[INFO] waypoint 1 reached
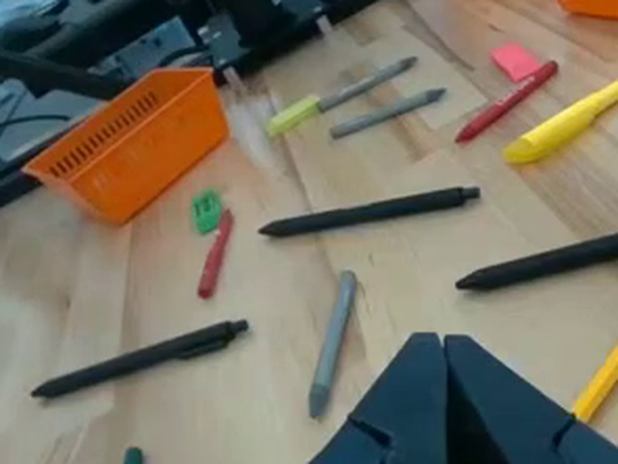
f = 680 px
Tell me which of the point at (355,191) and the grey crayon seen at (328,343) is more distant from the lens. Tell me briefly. the point at (355,191)
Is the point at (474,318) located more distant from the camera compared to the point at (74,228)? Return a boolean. false
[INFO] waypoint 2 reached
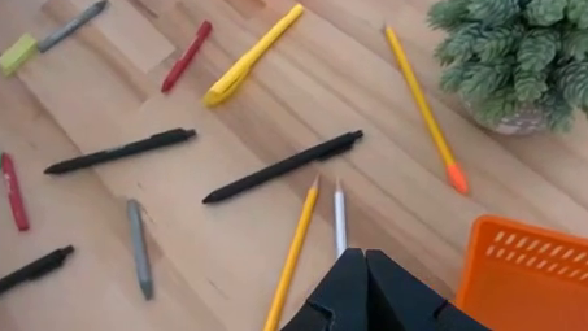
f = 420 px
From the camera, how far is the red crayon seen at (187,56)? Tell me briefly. Depth: 0.430 m.
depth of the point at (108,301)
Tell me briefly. 0.342 m from the camera.
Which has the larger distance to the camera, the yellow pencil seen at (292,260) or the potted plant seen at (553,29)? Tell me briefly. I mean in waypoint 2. The yellow pencil lies farther out.
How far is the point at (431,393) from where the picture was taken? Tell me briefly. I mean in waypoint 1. It's roughly 0.081 m from the lens.
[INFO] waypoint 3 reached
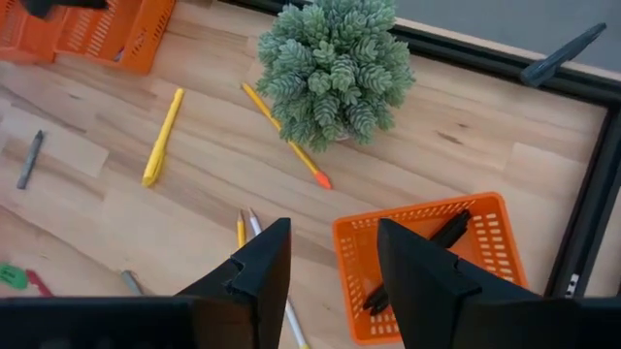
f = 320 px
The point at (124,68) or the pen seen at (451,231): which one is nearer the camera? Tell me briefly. The pen seen at (451,231) is in front.
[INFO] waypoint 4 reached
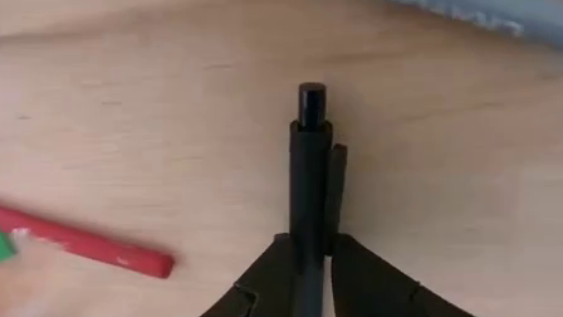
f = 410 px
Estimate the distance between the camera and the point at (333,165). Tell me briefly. The camera is 0.096 m from the point at (333,165).
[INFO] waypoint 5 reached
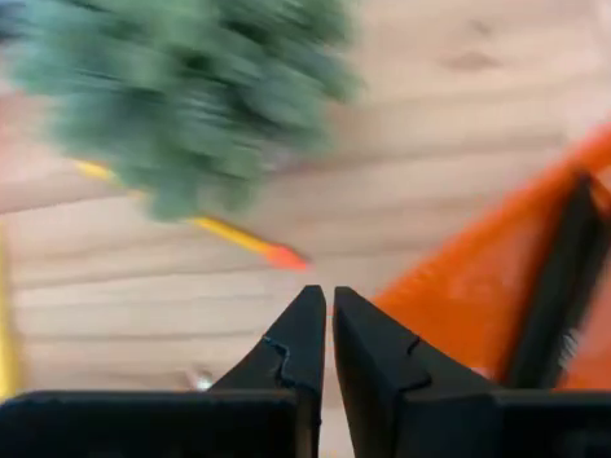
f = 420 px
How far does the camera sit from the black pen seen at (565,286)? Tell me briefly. Roughly 0.204 m from the viewpoint.
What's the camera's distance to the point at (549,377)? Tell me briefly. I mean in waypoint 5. It's about 0.202 m away.
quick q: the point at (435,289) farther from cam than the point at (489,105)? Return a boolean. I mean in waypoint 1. false
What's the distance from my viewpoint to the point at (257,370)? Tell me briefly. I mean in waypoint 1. The depth is 0.337 m.
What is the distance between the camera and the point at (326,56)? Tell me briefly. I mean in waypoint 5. Approximately 0.166 m.
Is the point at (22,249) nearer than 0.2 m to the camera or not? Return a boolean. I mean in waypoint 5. false
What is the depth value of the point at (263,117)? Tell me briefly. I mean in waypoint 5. 0.160 m, roughly.
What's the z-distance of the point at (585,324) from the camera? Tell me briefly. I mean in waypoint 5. That's 0.209 m.
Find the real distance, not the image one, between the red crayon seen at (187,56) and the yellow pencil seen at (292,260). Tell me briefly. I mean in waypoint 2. Just about 0.233 m.
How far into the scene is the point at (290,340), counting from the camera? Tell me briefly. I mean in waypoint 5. Approximately 0.074 m.
